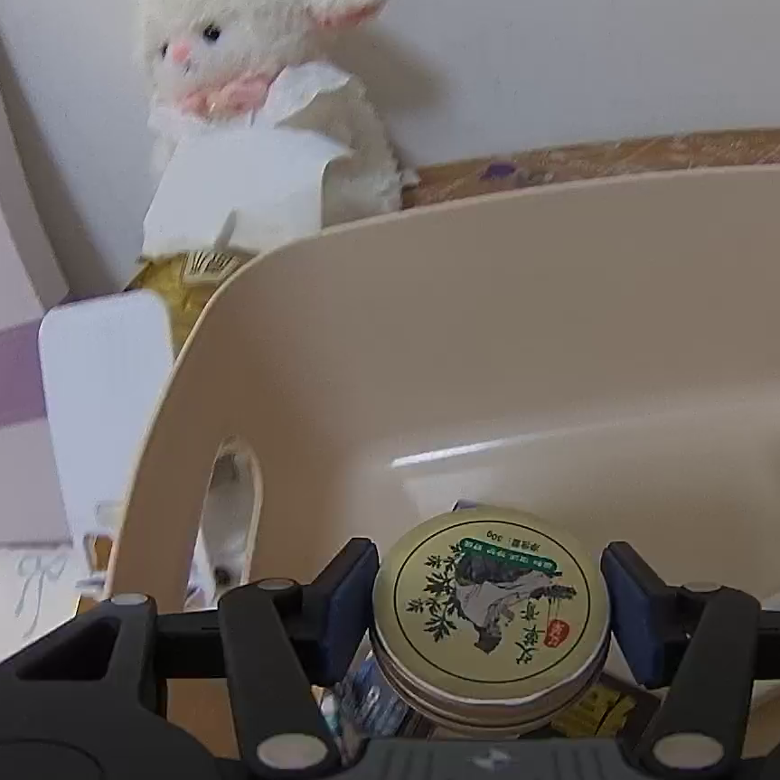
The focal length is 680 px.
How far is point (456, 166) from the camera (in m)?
0.502
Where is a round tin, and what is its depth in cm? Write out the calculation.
Pixel: (493, 609)
Edges: (374, 612), (608, 631)
Size in pixels = √((608 - 374)² + (631 - 612)²) = 235 px
Physical size ≈ 4.8 cm
Depth = focal length × physical size / size in pixels = 680 × 4.8 / 235 = 13.9 cm
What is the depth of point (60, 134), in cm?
44.6
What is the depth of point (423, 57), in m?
0.447
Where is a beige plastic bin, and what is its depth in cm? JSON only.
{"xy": [643, 361], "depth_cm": 27.8}
